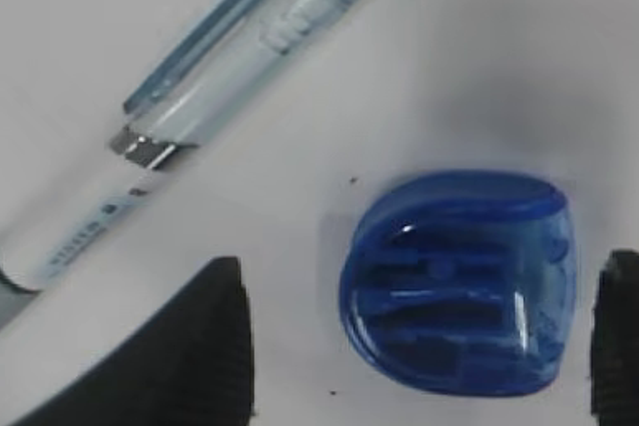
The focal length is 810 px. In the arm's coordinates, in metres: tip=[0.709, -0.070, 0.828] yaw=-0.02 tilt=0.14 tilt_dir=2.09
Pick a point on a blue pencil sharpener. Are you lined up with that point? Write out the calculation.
Blue pencil sharpener: at (458, 284)
Where the gripper would land: (421, 231)
Gap right in the picture ≈ 0.006 m
Gap up in the picture ≈ -0.010 m
Picture right, in the arm's axes = (cos(yaw), sin(yaw)) = (cos(-0.02), sin(-0.02)) = (1.000, -0.020)
Picture up, in the arm's axes = (-sin(yaw), cos(yaw)) = (0.020, 1.000)
Move = gap right × picture right + gap up × picture up = 0.006 × (1.000, -0.020) + (-0.010) × (0.020, 1.000) = (0.006, -0.010) m
New position = tip + move = (0.709, -0.070) + (0.006, -0.010) = (0.715, -0.080) m
Length of the move = √(0.006² + (-0.010)²) = 0.012 m
Lined up (within 0.02 m)? 0.012 < 0.02, so yes
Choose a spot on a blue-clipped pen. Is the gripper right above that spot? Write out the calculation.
Blue-clipped pen: at (175, 123)
Where the gripper would land: (421, 231)
Gap right in the picture ≈ -0.044 m
Gap up in the picture ≈ 0.014 m
Picture right, in the arm's axes = (cos(yaw), sin(yaw)) = (cos(-0.02), sin(-0.02)) = (1.000, -0.020)
Picture up, in the arm's axes = (-sin(yaw), cos(yaw)) = (0.020, 1.000)
Move = gap right × picture right + gap up × picture up = -0.044 × (1.000, -0.020) + 0.014 × (0.020, 1.000) = (-0.044, 0.015) m
New position = tip + move = (0.709, -0.070) + (-0.044, 0.015) = (0.665, -0.055) m
Length of the move = √((-0.044)² + 0.015²) = 0.046 m
Lined up (within 0.02 m)? 0.046 ≥ 0.02, so no
